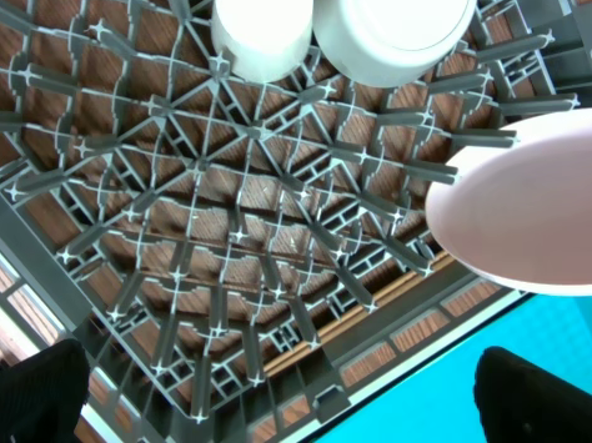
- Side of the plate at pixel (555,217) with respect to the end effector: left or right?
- right
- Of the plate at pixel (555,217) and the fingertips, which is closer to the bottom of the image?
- the fingertips
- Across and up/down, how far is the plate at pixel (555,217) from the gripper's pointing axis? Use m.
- right by 0.19 metres, down by 0.05 metres
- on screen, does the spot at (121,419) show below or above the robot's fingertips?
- below
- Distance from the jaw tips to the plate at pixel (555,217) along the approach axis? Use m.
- around 0.18 metres
